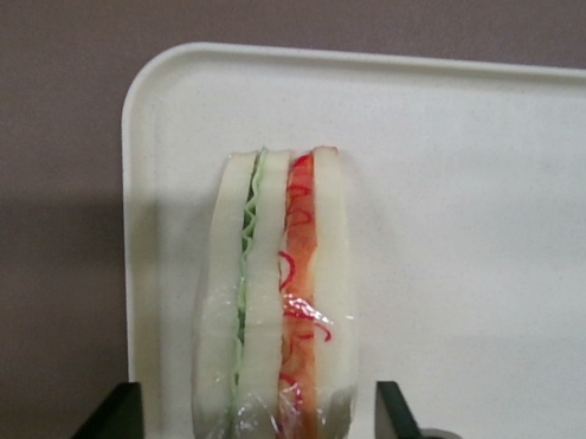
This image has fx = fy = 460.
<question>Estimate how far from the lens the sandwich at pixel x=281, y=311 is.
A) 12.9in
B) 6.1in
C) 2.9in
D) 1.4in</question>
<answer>B</answer>
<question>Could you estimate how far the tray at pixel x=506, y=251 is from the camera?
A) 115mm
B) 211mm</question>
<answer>B</answer>
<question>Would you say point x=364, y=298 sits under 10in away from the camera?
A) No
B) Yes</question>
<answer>B</answer>
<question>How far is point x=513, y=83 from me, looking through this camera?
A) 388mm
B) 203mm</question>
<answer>B</answer>
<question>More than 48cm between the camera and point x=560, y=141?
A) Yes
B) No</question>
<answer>B</answer>
